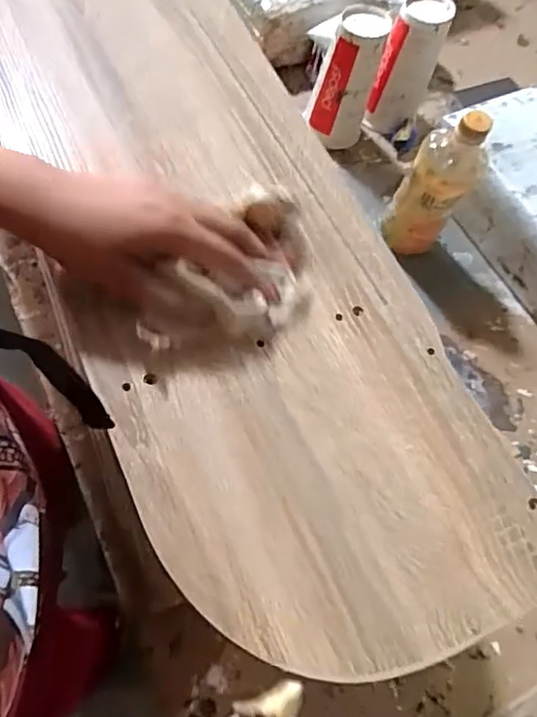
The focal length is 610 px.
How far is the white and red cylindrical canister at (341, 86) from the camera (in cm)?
79.7
